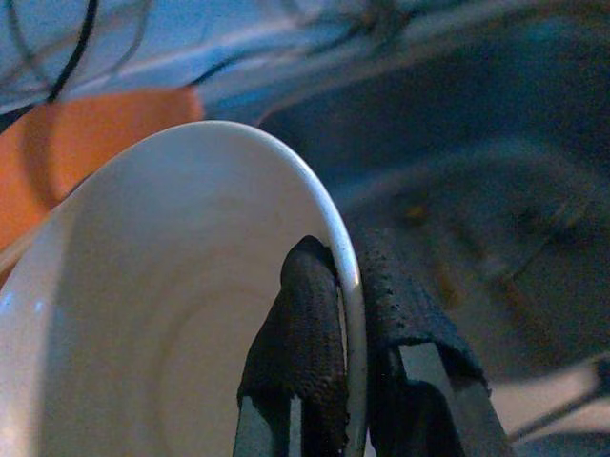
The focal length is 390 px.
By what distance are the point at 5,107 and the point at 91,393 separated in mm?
377

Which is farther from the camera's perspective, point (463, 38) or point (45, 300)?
point (463, 38)

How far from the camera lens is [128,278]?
0.160m

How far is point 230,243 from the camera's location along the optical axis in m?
0.146

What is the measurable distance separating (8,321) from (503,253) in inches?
18.00

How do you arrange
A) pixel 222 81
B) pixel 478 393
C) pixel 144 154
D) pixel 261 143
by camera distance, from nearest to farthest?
pixel 478 393, pixel 261 143, pixel 144 154, pixel 222 81

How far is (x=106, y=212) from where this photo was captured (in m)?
0.156

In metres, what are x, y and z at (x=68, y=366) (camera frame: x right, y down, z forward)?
(-0.096, 0.055, 0.153)

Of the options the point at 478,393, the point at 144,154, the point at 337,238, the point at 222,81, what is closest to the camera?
the point at 478,393

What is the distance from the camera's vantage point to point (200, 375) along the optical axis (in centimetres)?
14.4

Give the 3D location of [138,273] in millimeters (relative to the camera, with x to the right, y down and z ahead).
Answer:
(-71, 19, 160)

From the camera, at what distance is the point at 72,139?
33.9 centimetres

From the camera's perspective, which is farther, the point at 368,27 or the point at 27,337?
the point at 368,27

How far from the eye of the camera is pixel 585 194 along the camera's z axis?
48.0 centimetres

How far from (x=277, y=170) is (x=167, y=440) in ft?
0.362

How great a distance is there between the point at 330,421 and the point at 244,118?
0.383 meters

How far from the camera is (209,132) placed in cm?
12.4

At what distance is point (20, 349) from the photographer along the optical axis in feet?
0.477

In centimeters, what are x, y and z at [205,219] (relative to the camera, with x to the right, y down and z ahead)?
(-4.0, -0.4, 14.9)

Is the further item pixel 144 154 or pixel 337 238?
pixel 144 154

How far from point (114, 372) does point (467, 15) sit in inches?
21.17

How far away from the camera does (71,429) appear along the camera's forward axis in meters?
0.145

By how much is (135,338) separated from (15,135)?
0.899 ft
